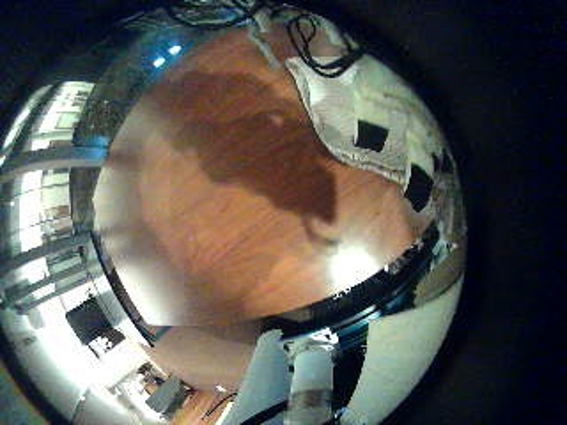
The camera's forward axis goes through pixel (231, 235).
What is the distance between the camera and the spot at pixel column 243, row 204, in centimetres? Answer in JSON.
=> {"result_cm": 17.9}
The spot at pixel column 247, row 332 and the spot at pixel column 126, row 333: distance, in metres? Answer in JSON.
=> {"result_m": 1.220}
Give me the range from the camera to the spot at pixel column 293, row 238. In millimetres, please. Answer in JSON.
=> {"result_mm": 163}
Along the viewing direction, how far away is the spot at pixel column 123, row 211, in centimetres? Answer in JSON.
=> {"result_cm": 30.9}
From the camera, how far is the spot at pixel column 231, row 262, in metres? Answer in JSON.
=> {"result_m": 0.206}
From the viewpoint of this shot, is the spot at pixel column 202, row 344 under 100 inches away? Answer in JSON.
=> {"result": true}
